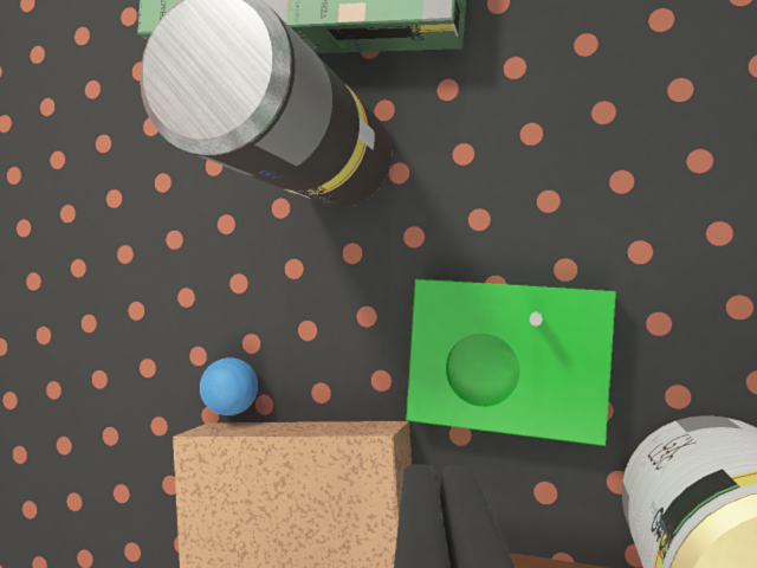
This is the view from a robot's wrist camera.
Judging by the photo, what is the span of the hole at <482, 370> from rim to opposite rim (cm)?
3.3 centimeters
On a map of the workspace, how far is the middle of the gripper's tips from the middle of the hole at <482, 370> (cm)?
0.8 centimeters
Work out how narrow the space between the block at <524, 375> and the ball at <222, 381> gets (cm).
8.2 centimeters
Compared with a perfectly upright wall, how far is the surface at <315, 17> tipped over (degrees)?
89°
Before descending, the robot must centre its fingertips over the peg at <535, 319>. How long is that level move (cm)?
3.1 centimeters
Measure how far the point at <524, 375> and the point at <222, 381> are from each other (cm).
14.6 centimeters
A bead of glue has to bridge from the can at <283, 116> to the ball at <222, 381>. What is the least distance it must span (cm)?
9.1 centimeters
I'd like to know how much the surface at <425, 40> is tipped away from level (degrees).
90°
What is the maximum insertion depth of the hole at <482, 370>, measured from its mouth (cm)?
0.9 centimeters
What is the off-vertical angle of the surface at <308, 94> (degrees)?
0°
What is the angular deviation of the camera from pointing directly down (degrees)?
15°
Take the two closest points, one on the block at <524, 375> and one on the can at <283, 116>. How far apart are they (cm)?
5.0 centimeters
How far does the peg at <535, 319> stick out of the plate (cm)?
2.3 centimeters
